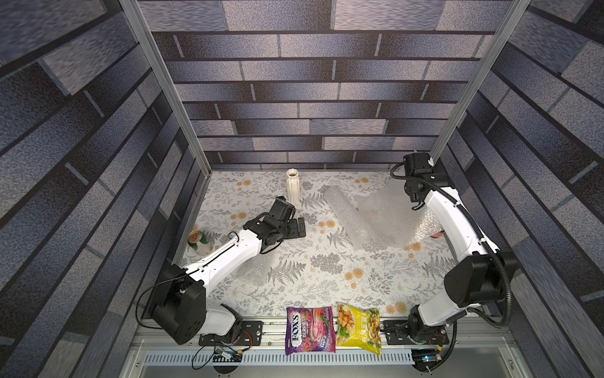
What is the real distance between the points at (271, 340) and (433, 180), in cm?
70.1
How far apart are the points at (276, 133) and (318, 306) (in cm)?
77.4
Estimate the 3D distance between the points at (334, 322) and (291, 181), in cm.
55.8
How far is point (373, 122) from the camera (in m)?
1.061
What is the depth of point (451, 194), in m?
0.548
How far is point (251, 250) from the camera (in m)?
0.557
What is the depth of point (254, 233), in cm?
58.3
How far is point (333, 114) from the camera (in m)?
1.031
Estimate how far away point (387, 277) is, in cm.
87.7
